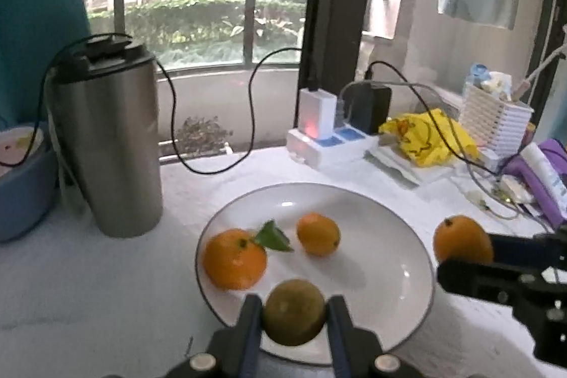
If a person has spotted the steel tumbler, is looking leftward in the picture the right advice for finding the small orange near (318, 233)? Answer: no
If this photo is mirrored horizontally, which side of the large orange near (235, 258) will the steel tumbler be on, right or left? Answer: right
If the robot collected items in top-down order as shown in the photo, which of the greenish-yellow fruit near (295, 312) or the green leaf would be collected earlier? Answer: the green leaf
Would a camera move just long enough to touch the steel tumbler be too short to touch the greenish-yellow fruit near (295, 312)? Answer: no
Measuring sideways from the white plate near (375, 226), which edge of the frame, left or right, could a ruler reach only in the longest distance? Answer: left
